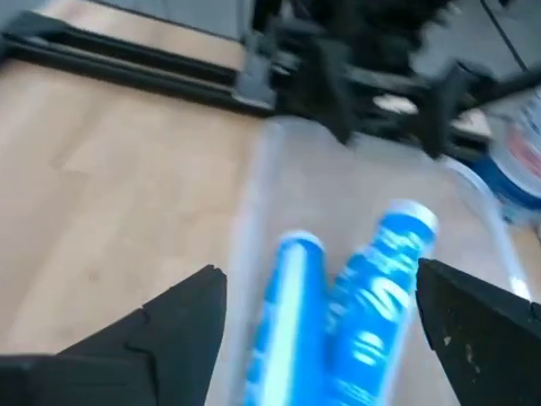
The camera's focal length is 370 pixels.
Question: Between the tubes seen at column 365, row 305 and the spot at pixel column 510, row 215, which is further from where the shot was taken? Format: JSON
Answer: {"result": "spot at pixel column 510, row 215"}

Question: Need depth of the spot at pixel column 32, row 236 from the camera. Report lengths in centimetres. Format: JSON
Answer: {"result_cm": 35.3}

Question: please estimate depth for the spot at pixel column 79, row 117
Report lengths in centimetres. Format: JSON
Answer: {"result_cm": 46.7}

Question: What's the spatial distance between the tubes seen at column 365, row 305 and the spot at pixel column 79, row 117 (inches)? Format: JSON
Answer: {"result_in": 16.2}

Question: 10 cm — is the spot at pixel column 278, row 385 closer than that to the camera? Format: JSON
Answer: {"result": false}

